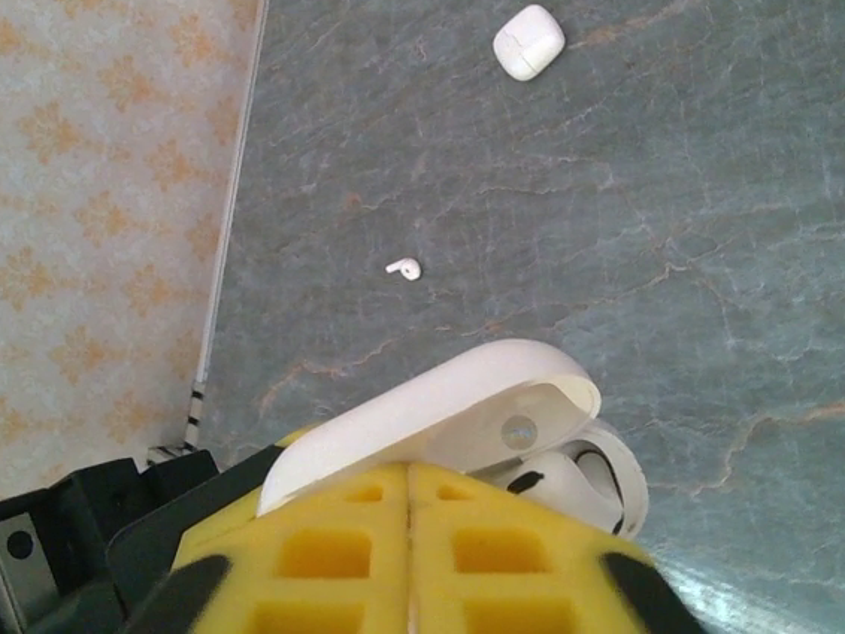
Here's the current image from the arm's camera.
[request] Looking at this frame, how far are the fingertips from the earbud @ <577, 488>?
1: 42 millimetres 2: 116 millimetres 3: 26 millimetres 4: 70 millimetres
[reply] 3
